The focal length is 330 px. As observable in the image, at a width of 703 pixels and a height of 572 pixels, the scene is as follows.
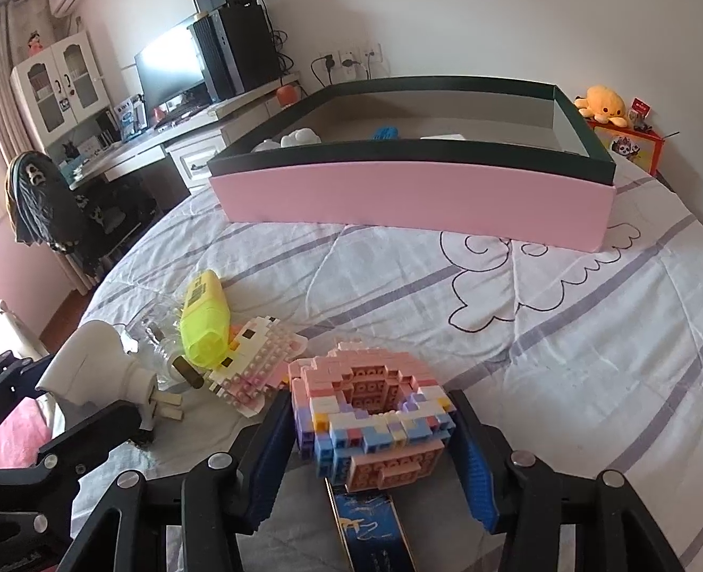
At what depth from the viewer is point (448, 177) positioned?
168 millimetres

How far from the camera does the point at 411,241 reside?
19.2 centimetres

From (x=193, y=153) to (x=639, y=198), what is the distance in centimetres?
118.0

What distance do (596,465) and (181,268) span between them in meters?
0.277

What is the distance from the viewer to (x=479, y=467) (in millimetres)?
71

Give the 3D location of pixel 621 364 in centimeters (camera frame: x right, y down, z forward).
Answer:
(11.6, 3.1, 10.3)

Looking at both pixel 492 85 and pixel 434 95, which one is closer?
pixel 492 85

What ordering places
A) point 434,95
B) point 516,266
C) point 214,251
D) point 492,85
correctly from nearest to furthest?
point 516,266 < point 214,251 < point 492,85 < point 434,95

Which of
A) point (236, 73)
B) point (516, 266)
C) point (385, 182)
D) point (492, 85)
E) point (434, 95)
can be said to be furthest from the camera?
point (236, 73)

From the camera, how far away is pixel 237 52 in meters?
0.897

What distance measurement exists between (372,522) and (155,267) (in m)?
0.251

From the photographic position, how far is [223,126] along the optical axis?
2.928ft

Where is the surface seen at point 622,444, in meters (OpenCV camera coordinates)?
(0.101, 0.057, 0.080)

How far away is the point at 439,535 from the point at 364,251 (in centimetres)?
15.3

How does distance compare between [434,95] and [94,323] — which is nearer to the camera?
[94,323]

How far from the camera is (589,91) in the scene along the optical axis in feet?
2.402

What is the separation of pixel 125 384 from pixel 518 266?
0.200 metres

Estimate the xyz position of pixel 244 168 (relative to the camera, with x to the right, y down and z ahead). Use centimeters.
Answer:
(-7.8, -8.7, 22.0)

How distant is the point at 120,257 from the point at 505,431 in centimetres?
200.6

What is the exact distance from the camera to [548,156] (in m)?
0.136

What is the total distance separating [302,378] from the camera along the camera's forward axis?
101 millimetres

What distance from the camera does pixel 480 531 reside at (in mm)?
78
